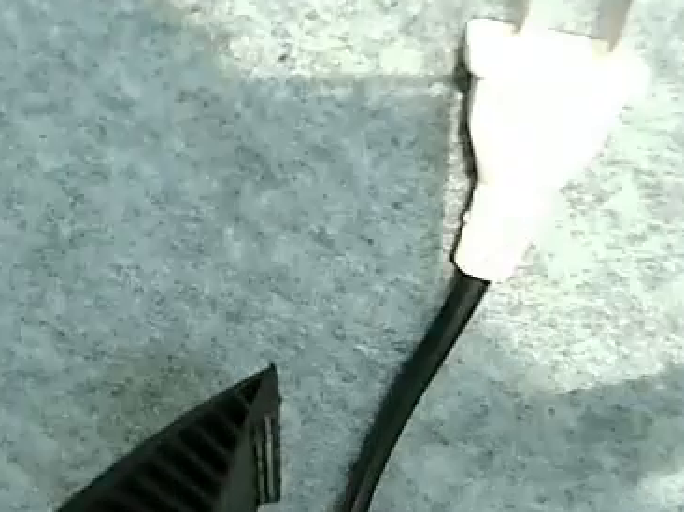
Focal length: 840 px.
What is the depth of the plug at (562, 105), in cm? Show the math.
Real size ≈ 2.2 cm
Edge pixels: (469, 101), (620, 108)
Size in the image = √((620 - 469)² + (108 - 101)²) = 151 px
Depth = focal length × real size / size in the image = 840 × 2.2 / 151 = 12.2 cm
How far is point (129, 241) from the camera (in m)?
0.149
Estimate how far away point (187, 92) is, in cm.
13.2
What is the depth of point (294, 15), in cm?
12.3
